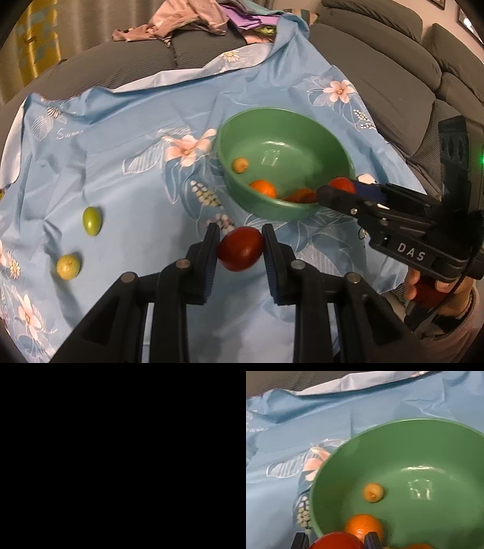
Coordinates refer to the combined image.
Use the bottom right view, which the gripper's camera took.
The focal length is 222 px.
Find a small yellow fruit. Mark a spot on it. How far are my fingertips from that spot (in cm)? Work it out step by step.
Where the fingertips would meet: pixel (339, 542), depth: about 12.9 cm
Small yellow fruit: pixel (373, 492), depth: about 27.8 cm
Ahead = object depth - fingertip depth = 27.8 - 12.9 = 14.9 cm
Right of the fingertips: about 4.4 cm
Down from the fingertips: about -2.2 cm
Straight-line distance = sqrt(ahead^2 + right^2 + down^2) = sqrt(14.9^2 + 4.4^2 + (-2.2)^2) = 15.7 cm
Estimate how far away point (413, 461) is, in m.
0.290
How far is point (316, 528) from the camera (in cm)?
18.9
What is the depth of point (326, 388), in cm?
56.2
